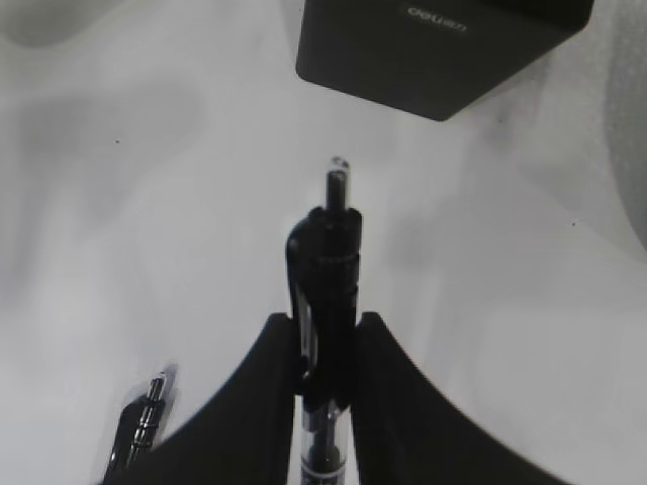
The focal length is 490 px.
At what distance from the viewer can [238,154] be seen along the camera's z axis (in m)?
0.221

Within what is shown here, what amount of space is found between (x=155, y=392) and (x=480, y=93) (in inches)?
6.94

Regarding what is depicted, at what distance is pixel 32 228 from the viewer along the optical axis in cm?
21.1

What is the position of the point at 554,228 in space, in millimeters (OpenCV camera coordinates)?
(107, 3, 234)

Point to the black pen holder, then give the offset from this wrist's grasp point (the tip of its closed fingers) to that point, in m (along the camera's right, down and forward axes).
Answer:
(435, 52), offset (0.037, -0.081, 0.042)

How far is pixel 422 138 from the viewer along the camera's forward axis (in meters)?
0.230

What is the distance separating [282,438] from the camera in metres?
0.084

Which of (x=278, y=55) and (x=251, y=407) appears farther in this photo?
(x=278, y=55)

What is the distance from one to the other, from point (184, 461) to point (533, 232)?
0.676 ft

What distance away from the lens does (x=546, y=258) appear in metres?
0.233

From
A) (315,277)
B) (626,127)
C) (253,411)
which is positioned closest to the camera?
(253,411)

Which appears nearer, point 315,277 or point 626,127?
point 315,277

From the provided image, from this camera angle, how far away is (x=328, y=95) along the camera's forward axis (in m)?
0.226

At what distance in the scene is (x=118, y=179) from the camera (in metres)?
0.216

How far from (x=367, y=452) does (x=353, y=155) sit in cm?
15.3

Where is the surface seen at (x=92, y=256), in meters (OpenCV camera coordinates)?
(-0.099, 0.014, 0.213)

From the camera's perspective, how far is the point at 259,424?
73 mm

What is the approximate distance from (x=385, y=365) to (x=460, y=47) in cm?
10.8
